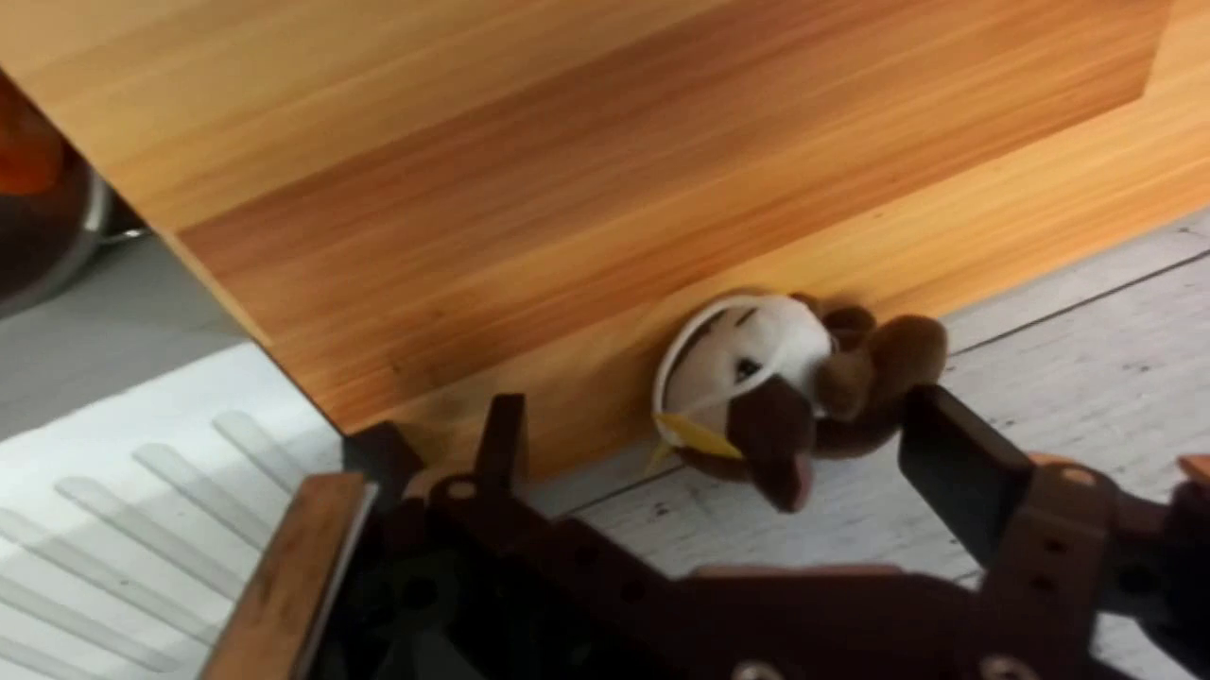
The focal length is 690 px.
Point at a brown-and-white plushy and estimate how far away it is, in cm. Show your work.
Position in the image: (787, 379)
Edge pixels: (656, 379), (899, 422)
Apparent size = √((899 - 656)² + (422 - 379)²) = 247 px
Actual size ≈ 5.5 cm
Depth = focal length · actual size / apparent size = 690 · 5.5 / 247 = 15.4 cm
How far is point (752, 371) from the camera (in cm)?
15.3
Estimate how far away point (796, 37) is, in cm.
12.7
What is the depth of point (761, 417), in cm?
14.9
